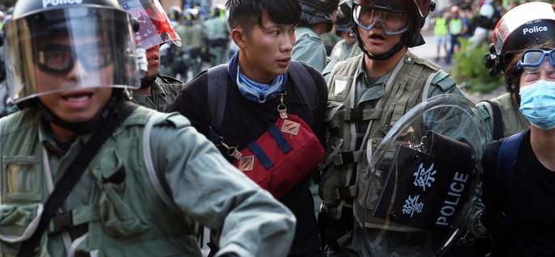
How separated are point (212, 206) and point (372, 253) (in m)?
1.40

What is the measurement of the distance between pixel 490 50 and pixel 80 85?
8.27 feet

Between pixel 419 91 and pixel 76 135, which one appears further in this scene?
pixel 419 91

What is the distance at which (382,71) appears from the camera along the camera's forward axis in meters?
3.63

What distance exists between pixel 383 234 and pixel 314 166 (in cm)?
46

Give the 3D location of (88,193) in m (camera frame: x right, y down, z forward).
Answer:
(-0.56, 0.19, 2.20)

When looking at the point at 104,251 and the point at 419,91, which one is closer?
the point at 104,251

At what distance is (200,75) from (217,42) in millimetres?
17043

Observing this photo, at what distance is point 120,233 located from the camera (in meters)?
2.16

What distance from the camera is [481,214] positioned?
3321mm

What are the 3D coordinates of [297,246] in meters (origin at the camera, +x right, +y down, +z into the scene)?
(0.08, 0.50, 3.11)

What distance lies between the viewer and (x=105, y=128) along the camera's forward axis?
223cm

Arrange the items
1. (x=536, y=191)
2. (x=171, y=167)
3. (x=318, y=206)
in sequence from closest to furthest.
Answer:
(x=171, y=167)
(x=536, y=191)
(x=318, y=206)

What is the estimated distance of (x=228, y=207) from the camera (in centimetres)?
204

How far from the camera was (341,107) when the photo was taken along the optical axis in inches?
138

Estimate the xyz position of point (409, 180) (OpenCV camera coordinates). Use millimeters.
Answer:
(572, 224, 3209)

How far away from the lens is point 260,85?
10.3 feet

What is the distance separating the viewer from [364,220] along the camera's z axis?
3.25m

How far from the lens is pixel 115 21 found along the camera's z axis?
2248mm

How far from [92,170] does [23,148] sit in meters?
0.24

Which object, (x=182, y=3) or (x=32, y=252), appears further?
(x=182, y=3)

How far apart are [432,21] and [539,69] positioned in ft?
161

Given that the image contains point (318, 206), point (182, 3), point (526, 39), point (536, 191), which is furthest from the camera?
point (182, 3)
